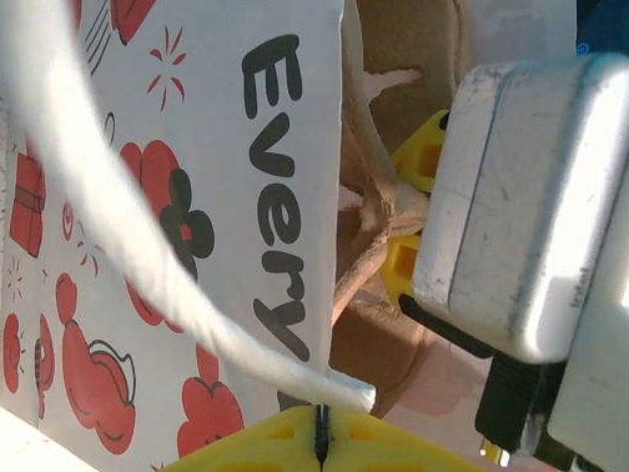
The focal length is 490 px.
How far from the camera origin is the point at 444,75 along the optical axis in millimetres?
193

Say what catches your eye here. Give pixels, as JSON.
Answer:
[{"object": "white cord handle", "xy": [104, 194]}]

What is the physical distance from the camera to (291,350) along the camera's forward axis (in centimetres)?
11.4

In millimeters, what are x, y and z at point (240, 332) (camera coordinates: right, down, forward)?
(-19, 25, 123)

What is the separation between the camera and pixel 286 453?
7.0 centimetres

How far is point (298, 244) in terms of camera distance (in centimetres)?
11.1

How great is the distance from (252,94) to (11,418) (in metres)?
0.260

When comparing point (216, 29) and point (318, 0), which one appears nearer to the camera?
point (318, 0)

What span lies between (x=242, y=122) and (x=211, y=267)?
0.039 metres

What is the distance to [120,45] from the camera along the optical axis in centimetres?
16.1

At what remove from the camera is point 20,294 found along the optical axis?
0.796 ft

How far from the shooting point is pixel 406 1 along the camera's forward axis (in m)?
0.192

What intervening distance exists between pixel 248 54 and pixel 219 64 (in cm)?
1.1

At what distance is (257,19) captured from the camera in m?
0.117

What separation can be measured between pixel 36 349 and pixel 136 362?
95 millimetres

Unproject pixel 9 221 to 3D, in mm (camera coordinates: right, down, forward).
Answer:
(-161, -7, 255)

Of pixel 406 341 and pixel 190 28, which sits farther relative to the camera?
pixel 406 341

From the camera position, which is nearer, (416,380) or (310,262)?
(310,262)
